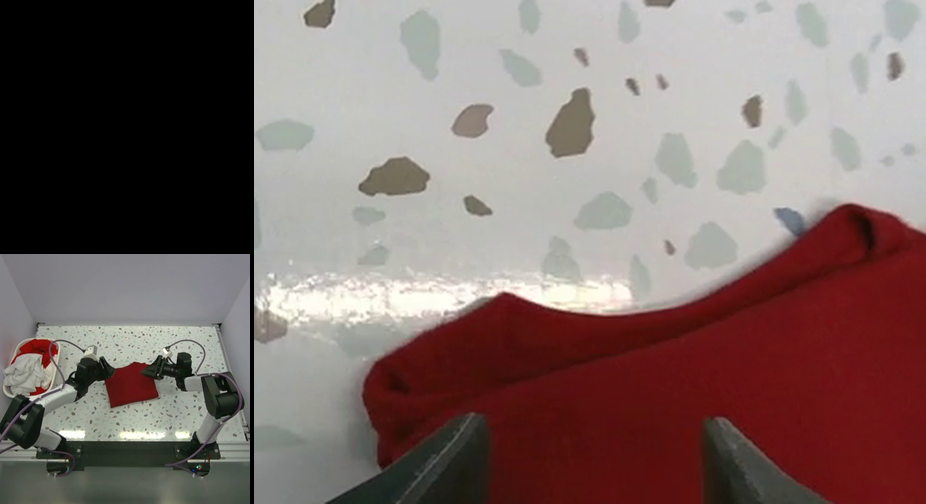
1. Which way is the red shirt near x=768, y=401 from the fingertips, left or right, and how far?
Right: 54 mm.
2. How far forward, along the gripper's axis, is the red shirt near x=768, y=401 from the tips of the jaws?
56 mm.
